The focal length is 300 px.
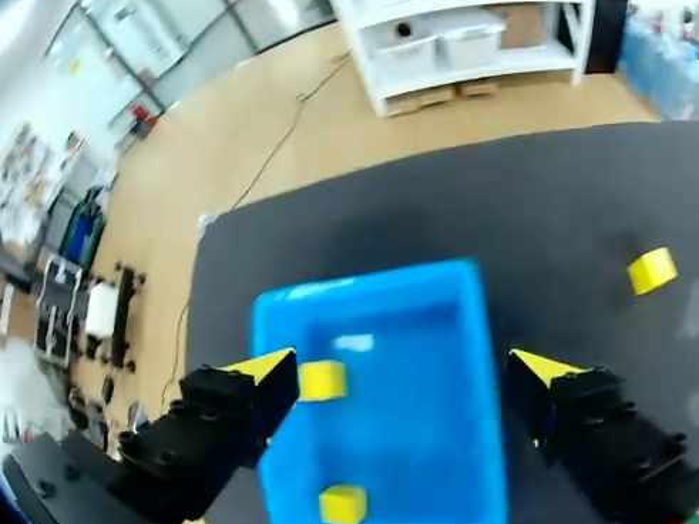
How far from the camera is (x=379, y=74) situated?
1271 millimetres

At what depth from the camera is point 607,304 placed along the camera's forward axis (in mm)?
193

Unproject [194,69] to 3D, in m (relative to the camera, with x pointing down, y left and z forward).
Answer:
(-2.158, 1.940, 2.635)

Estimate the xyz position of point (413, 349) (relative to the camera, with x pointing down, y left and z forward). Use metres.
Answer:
(0.076, -0.053, 0.246)

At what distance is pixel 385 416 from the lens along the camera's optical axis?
0.768 ft

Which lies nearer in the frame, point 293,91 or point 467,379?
point 467,379

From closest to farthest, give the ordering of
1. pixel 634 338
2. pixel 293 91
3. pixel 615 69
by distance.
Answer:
pixel 634 338
pixel 615 69
pixel 293 91

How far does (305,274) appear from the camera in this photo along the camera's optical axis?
319mm

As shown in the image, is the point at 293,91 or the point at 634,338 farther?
the point at 293,91

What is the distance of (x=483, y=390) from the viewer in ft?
0.516

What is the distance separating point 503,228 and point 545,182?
76mm

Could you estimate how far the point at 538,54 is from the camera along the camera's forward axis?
3.383ft

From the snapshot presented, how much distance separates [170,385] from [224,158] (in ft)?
4.667

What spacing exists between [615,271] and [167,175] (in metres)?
2.725

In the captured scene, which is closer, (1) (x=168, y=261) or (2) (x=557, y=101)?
(2) (x=557, y=101)

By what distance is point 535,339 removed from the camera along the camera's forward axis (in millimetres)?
211

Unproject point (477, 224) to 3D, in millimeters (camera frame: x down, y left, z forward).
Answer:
(-36, -123, 269)

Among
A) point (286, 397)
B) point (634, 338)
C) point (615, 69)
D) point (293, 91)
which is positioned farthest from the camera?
point (293, 91)

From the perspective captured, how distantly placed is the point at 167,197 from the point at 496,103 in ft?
7.503

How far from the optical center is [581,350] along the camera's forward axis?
190mm

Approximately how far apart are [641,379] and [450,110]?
1.429m

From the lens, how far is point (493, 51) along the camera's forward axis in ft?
3.344

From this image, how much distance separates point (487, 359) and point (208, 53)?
372.2cm
